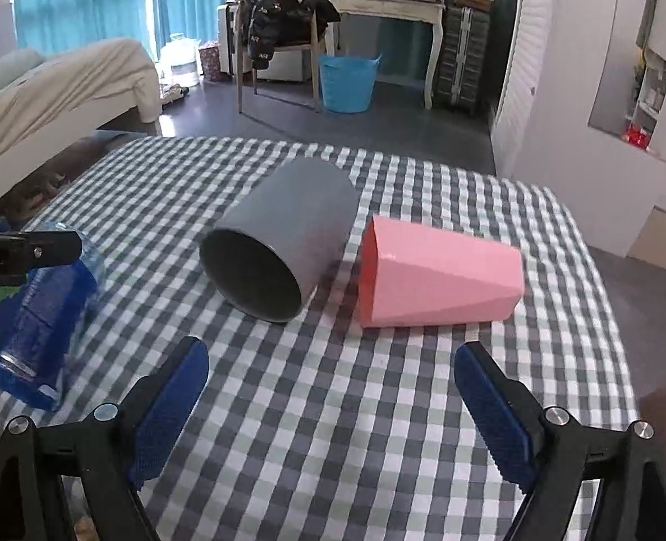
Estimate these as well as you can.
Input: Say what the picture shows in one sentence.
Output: The picture shows a gripper over a checkered tablecloth where two cup-like containers lie on their sides, with a bedroom in the background.
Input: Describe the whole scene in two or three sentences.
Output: A grey container and a pink container lie on their sides on a table covered with a checkered cloth, with black gripper fingers with dark blue pads reaching in from the bottom. A blue object, partly cut off, is at the left edge of the table. Behind the table is a room with a bed, a chair with a dark jacket on it, a desk, a blue bin and turquoise curtains.
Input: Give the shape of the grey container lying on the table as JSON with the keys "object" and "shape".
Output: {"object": "grey container", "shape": "cylindrical"}
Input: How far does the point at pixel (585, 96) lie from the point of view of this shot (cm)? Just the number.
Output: 74.2
